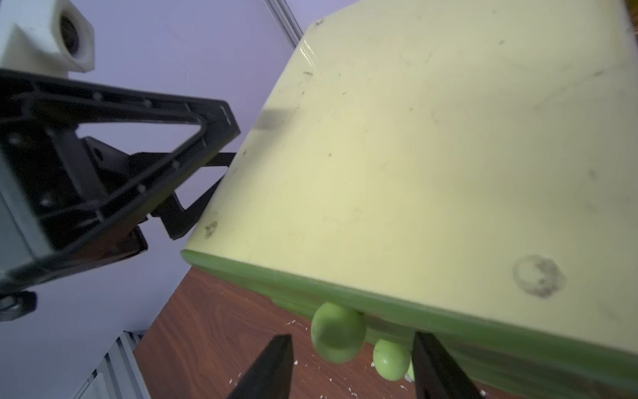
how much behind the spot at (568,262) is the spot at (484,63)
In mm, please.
Depth-wise, the spot at (484,63) exceeds the spot at (568,262) by 46 mm.
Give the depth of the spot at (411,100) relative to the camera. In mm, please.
From where the picture was taken, the spot at (411,100) is about 114 mm away.
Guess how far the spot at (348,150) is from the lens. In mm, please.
The spot at (348,150) has a depth from the camera of 119 mm.
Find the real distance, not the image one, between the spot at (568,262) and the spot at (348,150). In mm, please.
The Euclidean distance from the spot at (568,262) to the spot at (348,150) measures 86 mm.
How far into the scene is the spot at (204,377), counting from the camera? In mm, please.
Looking through the camera, the spot at (204,377) is about 387 mm away.
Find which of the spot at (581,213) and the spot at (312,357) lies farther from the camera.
Of the spot at (581,213) and the spot at (312,357), the one farther from the camera is the spot at (312,357).
